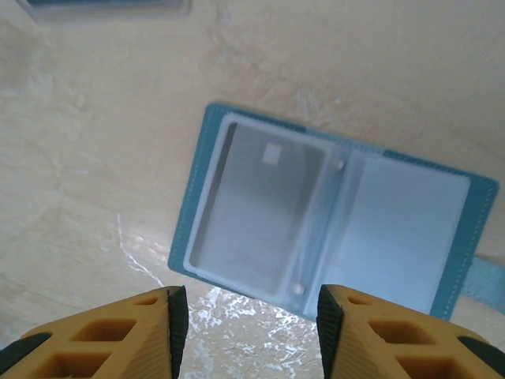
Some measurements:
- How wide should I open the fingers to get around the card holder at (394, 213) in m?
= 0.103
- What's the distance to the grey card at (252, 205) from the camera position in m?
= 0.174
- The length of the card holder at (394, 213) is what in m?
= 0.163
